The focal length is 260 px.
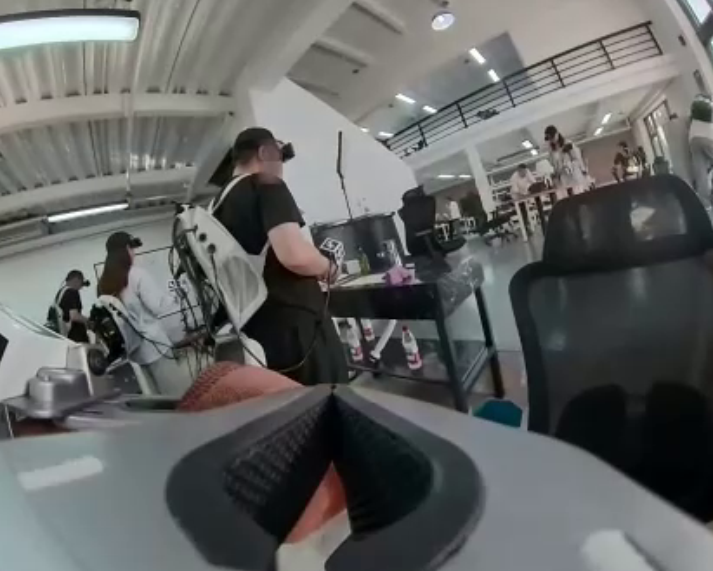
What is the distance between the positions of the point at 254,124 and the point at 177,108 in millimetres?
795

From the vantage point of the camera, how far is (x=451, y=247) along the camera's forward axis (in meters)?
2.618

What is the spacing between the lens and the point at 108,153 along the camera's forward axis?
208.4cm

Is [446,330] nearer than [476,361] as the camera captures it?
Yes

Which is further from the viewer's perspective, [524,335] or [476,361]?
[476,361]

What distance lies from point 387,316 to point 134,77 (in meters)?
2.352

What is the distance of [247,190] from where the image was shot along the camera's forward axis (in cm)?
79.1

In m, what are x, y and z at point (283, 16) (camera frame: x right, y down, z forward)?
(-0.514, -1.956, 1.303)

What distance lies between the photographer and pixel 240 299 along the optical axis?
0.794m

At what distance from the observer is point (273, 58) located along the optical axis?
5.046 ft

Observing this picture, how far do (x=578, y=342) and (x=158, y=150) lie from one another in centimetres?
399.9

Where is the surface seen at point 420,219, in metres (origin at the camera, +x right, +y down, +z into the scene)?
(0.652, -0.656, 2.555)

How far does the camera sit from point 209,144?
265.1 centimetres

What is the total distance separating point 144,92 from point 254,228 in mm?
2274

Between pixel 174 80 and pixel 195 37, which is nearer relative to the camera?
pixel 195 37

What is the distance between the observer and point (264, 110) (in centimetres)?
197.5

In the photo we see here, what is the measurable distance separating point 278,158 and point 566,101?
620.9 centimetres

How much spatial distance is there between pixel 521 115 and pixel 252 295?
21.174 feet

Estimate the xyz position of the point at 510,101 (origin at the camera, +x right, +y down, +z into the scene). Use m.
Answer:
(3.469, -3.926, 4.503)

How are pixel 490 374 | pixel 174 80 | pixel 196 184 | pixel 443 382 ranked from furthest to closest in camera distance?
pixel 196 184
pixel 174 80
pixel 490 374
pixel 443 382

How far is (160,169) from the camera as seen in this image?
2.942 m

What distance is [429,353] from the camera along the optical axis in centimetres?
140.6

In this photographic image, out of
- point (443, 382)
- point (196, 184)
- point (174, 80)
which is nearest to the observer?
point (443, 382)
